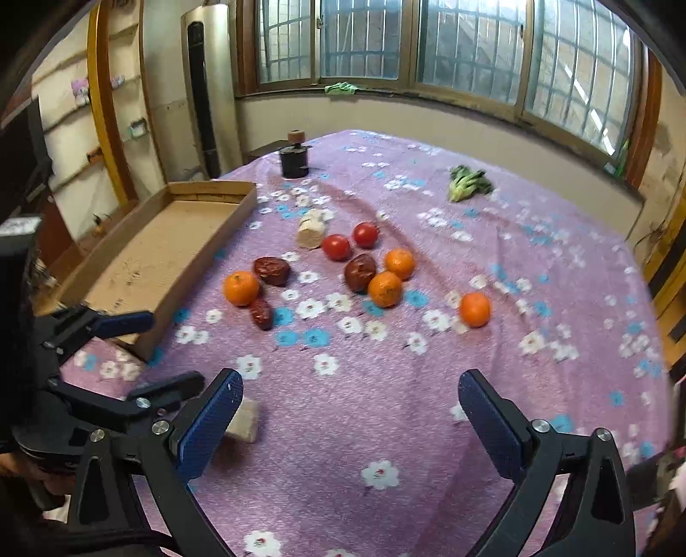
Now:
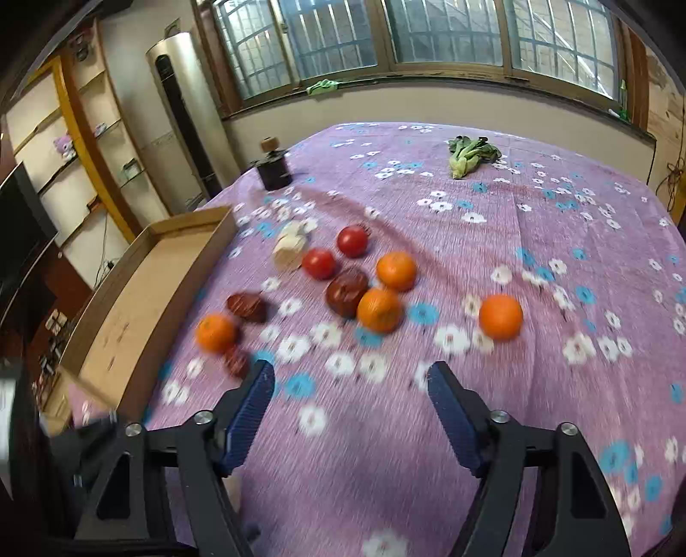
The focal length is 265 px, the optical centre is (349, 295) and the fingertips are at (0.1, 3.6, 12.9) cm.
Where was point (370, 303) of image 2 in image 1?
[380, 283]
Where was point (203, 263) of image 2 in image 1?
[229, 228]
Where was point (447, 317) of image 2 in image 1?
[434, 304]
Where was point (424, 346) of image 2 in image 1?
[415, 321]
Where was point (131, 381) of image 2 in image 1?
[155, 317]
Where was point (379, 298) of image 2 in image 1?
[388, 279]
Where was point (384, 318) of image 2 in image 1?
[390, 296]
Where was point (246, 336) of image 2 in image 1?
[268, 294]
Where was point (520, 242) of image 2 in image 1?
[496, 260]
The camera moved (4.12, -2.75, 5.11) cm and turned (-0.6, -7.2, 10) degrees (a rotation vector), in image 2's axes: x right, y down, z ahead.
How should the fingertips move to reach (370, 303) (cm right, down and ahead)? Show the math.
Match in image 1: (380, 283)
Lens distortion: small
Corrected for the turn = (380, 283) rotated by (0.6, 7.2, -10) degrees = (411, 272)
Parallax in x = 411 − 370 = 41 px
Pixels from centre = 411 − 349 = 62 px
Depth = (focal length × move right − pixels from centre × move ahead) / parallax = (265 × 4.12 − 62 × 5.11) / 41 = (1091.8 − 316.82) / 41 = 774.98 / 41 = 18.9 cm
Right of the camera = (x − centre x) × depth / focal length = (370 − 349) × 18.9 / 265 = 1.5 cm
Down from the camera = (y − centre y) × depth / focal length = (303 − 295) × 18.9 / 265 = 0.6 cm
From the fingertips = (right, down, depth) − fingertips = (1.5, 0.6, 18.9) − (0.1, 3.6, 12.9) = (1.4, -3.0, 6.0) cm
Would closing now pinch that exact spot? no
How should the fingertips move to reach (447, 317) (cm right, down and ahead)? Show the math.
Match in image 1: (434, 304)
Lens distortion: small
Corrected for the turn = (434, 304) rotated by (0.6, 7.2, -10) degrees = (472, 283)
Parallax in y = 283 − 317 = -34 px
Pixels from centre = 283 − 295 = -12 px
Depth = (focal length × move down − pixels from centre × move ahead) / parallax = (265 × (-2.75) − (-12) × 5.11) / (-34) = (-728.75 − (-61.32)) / (-34) = -667.43 / (-34) = 19.6 cm
Right of the camera ≈ 7.6 cm
Down from the camera ≈ 1.8 cm
From the fingertips = (right, down, depth) − fingertips = (7.6, 1.8, 19.6) − (0.1, 3.6, 12.9) = (7.5, -1.8, 6.7) cm
Would closing now pinch that exact spot? no
